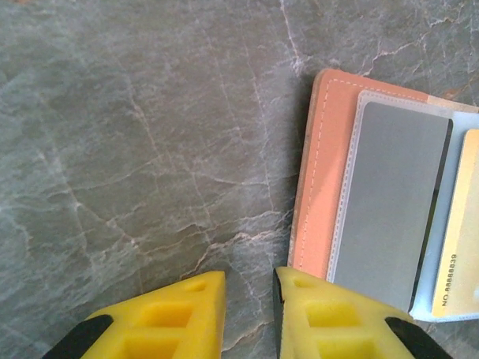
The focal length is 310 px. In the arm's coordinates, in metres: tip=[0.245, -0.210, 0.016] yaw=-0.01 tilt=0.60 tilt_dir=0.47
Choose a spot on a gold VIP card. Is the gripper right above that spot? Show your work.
Gold VIP card: pixel (469, 278)
Where the gripper would land: (238, 275)
Gap right in the image ~ 0.111 m
Gap up in the image ~ -0.026 m
Image right, in the arm's axes = (cos(yaw), sin(yaw)) = (cos(-0.01), sin(-0.01)) = (1.000, -0.010)
Image up, in the arm's axes = (-sin(yaw), cos(yaw)) = (0.010, 1.000)
Move = gap right * image right + gap up * image up = 0.111 * (1.000, -0.010) + (-0.026) * (0.010, 1.000) = (0.111, -0.027) m
Goal = tip + move = (0.245, -0.210) + (0.111, -0.027) = (0.356, -0.237) m
Length of the move = sqrt(0.111**2 + (-0.027)**2) = 0.114 m
Lined up (within 0.02 m)? 0.114 >= 0.02, so no
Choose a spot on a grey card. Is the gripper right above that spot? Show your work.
Grey card: pixel (402, 142)
Where the gripper would land: (238, 275)
Gap right in the image ~ 0.063 m
Gap up in the image ~ 0.040 m
Image right, in the arm's axes = (cos(yaw), sin(yaw)) = (cos(-0.01), sin(-0.01)) = (1.000, -0.010)
Image up, in the arm's axes = (-sin(yaw), cos(yaw)) = (0.010, 1.000)
Move = gap right * image right + gap up * image up = 0.063 * (1.000, -0.010) + 0.040 * (0.010, 1.000) = (0.063, 0.039) m
Goal = tip + move = (0.245, -0.210) + (0.063, 0.039) = (0.308, -0.171) m
Length of the move = sqrt(0.063**2 + 0.039**2) = 0.074 m
Lined up (within 0.02 m)? 0.074 >= 0.02, so no
